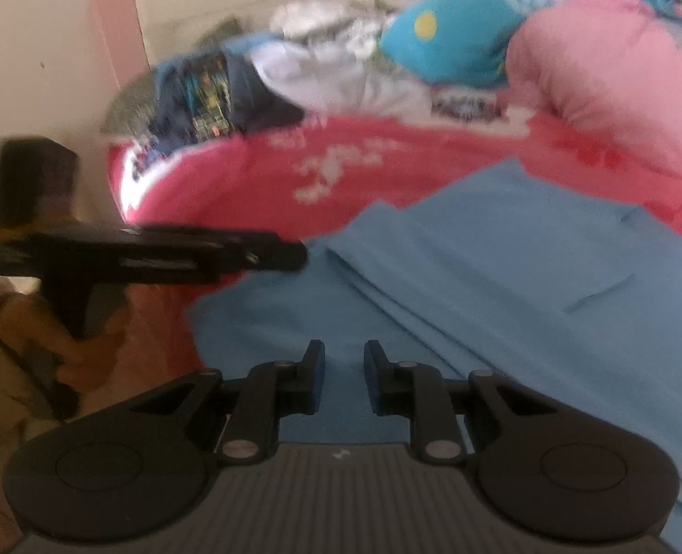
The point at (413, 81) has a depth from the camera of 0.593 m.
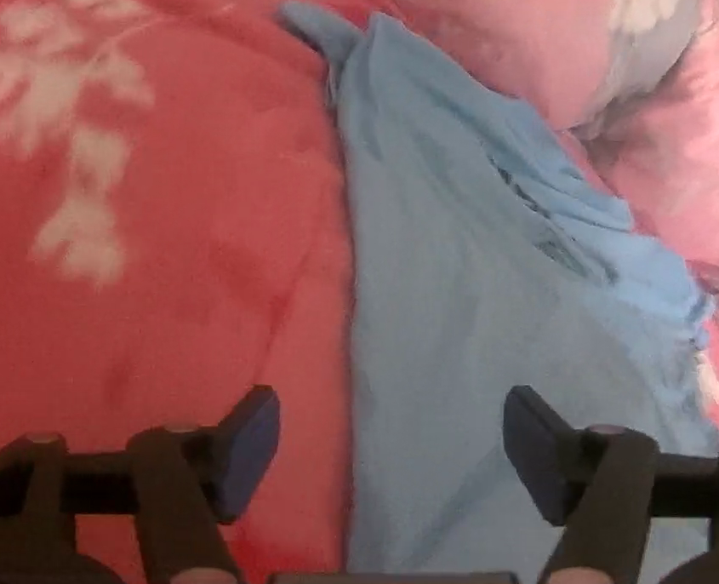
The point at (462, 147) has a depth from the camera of 0.401 m.
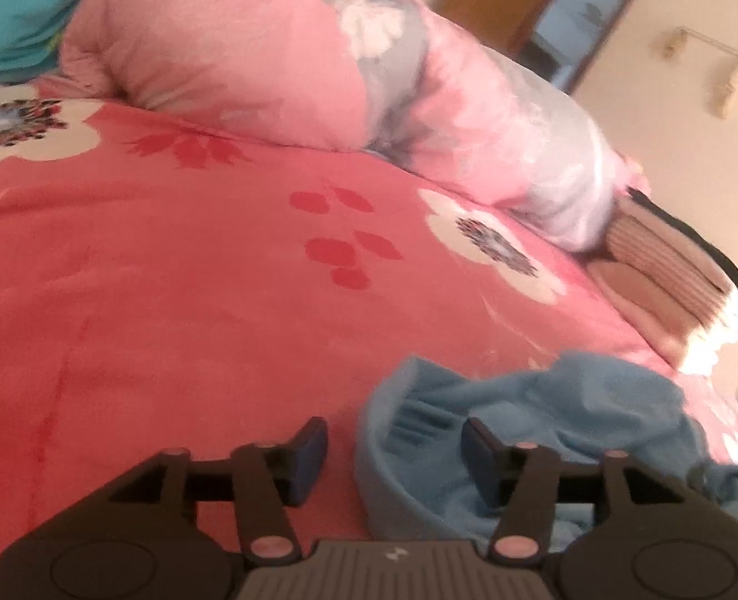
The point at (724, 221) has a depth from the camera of 1.177 m.
